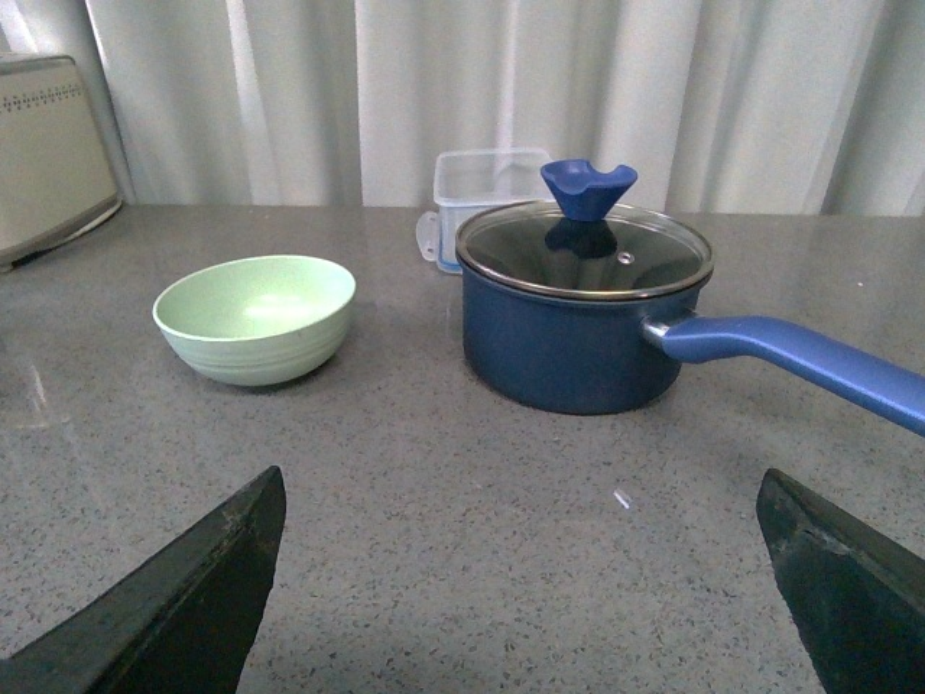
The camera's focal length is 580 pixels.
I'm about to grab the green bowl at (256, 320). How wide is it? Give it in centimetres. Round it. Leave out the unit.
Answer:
12
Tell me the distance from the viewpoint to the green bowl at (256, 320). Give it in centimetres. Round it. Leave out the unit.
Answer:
45
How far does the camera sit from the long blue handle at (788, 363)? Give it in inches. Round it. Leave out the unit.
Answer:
10
